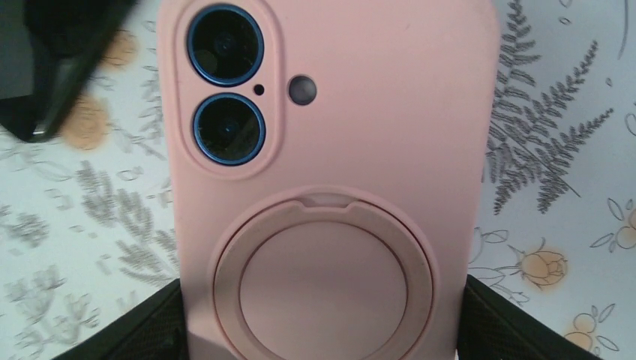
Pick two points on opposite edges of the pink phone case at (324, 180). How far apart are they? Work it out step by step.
Physical size: about 7.2 cm
Edge pixels: (172, 180), (480, 180)
Size in pixels = 480 - 172 = 308 px
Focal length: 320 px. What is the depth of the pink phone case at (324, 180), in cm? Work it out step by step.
Distance from the camera = focal length * physical size / size in pixels = 320 * 7.2 / 308 = 7.5 cm
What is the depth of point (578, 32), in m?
0.129
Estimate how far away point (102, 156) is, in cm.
15.6
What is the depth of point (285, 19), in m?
0.067
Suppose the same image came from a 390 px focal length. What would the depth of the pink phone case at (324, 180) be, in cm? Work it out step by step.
Distance from the camera = focal length * physical size / size in pixels = 390 * 7.2 / 308 = 9.1 cm
